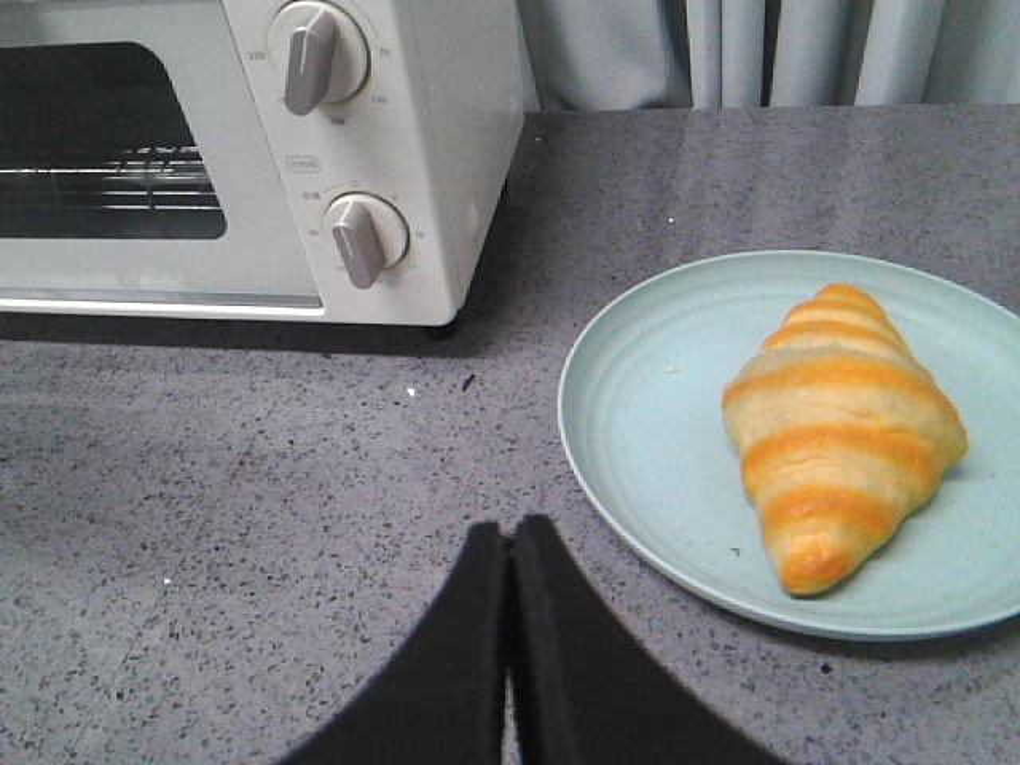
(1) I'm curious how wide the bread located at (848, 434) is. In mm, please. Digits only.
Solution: 77
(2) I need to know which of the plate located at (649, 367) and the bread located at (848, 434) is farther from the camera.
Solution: plate
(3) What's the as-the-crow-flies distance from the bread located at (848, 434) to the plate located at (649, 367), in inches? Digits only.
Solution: 4.2
